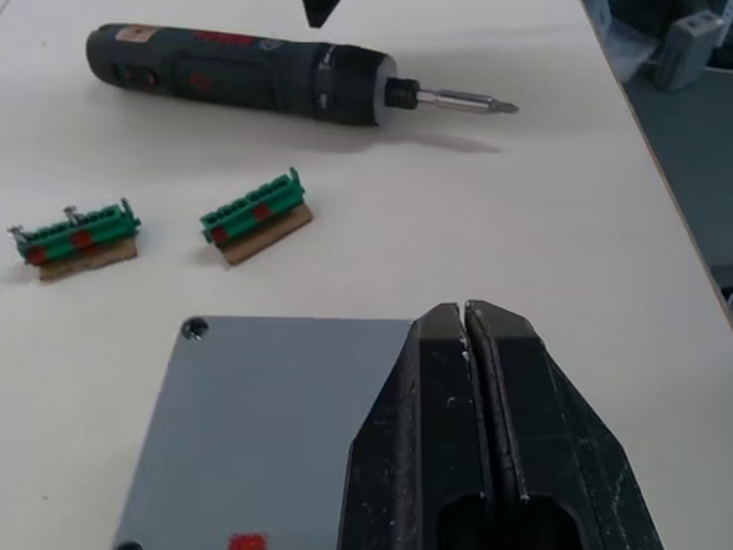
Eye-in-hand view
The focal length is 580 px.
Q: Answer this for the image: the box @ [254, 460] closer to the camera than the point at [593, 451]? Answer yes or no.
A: No
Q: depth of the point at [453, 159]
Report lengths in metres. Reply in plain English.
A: In camera coordinates, the point at [453, 159] has a depth of 0.283 metres.
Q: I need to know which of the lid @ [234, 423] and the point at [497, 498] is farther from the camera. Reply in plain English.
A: Out of the lid @ [234, 423] and the point at [497, 498], the one further from the camera is the lid @ [234, 423].
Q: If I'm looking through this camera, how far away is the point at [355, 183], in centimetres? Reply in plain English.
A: Along the camera's viewing axis, the point at [355, 183] is 27.7 centimetres out.
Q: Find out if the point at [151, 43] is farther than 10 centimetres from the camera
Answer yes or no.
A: Yes
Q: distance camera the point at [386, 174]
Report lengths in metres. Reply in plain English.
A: The point at [386, 174] sits 0.279 metres from the camera.
